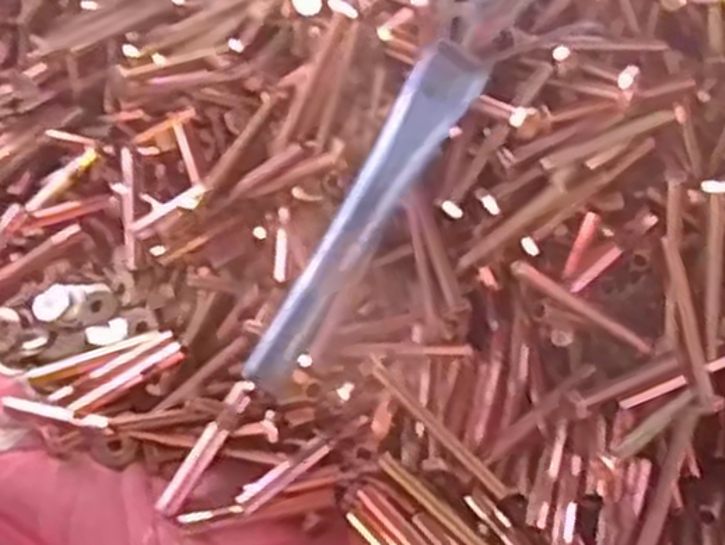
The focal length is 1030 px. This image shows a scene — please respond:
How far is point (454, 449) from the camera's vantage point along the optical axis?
56.1cm

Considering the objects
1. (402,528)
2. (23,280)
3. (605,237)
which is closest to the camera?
(402,528)

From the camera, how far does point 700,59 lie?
2.053ft

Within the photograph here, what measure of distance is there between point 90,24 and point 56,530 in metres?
0.388

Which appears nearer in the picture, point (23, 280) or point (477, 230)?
point (477, 230)

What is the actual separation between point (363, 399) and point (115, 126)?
0.975 ft

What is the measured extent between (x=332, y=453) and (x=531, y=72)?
0.250 metres

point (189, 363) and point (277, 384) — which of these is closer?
point (277, 384)

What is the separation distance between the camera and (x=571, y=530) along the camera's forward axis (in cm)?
54.2

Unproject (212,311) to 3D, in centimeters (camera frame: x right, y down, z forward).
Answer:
(-9.3, 2.4, 65.0)

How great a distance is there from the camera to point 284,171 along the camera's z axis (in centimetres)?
63.0

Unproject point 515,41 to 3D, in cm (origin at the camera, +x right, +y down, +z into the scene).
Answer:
(8.7, -13.1, 58.1)

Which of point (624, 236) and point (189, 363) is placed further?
point (189, 363)

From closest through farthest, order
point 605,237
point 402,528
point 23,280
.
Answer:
1. point 402,528
2. point 605,237
3. point 23,280

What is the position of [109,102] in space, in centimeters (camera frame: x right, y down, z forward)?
(-18.4, -12.4, 76.8)

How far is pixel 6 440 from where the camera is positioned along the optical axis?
62.7cm

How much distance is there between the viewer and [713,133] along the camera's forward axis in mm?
632

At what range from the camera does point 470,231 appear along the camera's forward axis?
0.600 meters

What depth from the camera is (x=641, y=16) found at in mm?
636

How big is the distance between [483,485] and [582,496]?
0.055 metres

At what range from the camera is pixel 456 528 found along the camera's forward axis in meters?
0.547

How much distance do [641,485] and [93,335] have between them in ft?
1.165

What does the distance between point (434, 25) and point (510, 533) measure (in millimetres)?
292
